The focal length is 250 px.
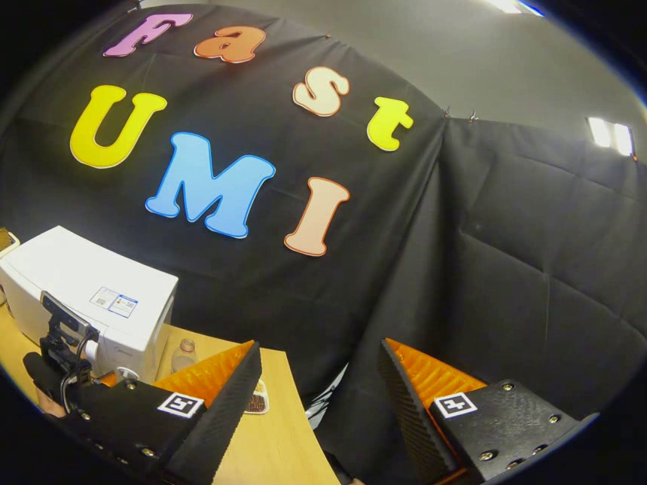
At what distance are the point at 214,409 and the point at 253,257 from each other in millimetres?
673

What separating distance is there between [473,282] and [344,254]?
0.47 meters

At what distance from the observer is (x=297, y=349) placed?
0.86 m

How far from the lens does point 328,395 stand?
94.9 centimetres

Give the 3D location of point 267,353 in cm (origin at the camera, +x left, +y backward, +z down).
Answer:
(18.6, -71.9, 42.3)

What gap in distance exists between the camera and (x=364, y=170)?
0.82 meters

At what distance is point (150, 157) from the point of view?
51.9 cm

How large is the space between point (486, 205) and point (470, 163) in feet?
0.77

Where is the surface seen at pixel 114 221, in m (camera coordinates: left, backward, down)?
(0.616, -0.511, -0.072)

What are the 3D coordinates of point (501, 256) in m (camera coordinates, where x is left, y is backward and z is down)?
(-0.589, -0.644, 0.050)

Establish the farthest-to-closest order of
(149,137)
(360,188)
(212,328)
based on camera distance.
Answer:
(360,188)
(212,328)
(149,137)

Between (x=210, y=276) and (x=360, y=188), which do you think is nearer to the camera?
(x=210, y=276)

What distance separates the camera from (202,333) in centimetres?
68.8

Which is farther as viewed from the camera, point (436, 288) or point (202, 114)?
point (436, 288)

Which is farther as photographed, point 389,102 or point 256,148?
point 389,102

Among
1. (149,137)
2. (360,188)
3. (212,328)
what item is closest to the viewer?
(149,137)

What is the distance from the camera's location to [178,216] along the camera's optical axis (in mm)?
598

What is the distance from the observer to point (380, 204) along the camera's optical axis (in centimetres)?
87.8

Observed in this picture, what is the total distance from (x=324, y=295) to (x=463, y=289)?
494 mm

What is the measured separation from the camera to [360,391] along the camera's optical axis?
0.69 metres

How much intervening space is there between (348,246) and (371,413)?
69.6 cm

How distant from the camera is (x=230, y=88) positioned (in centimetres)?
55.9

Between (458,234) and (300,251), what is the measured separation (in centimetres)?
57.2
